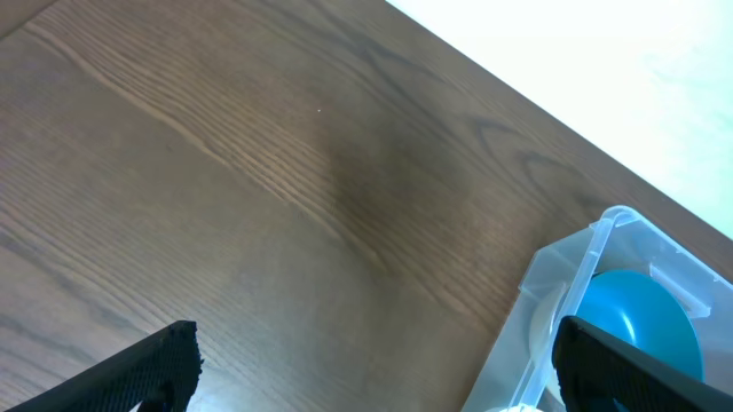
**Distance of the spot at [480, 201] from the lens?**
roughly 50.5 centimeters

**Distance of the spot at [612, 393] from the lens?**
roughly 6.9 centimeters

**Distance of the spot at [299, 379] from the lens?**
roughly 39.3 centimeters

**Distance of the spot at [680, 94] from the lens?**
roughly 45.5 centimeters

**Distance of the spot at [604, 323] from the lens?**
roughly 46.0 centimeters

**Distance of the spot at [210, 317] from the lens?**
roughly 39.0 centimeters

